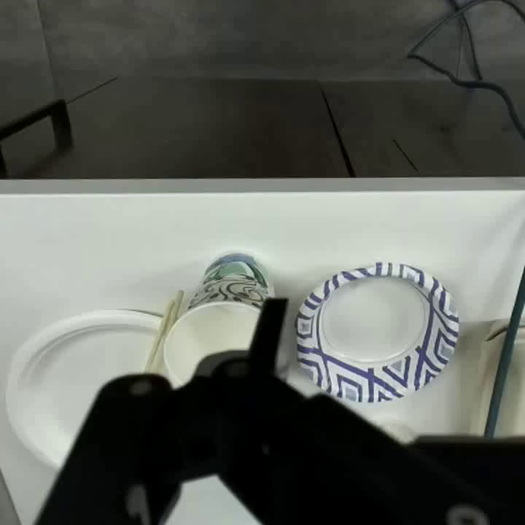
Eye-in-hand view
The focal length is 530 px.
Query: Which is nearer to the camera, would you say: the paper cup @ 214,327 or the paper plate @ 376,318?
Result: paper cup
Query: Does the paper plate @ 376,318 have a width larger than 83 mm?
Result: Yes.
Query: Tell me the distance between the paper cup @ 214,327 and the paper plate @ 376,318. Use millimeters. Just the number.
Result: 178
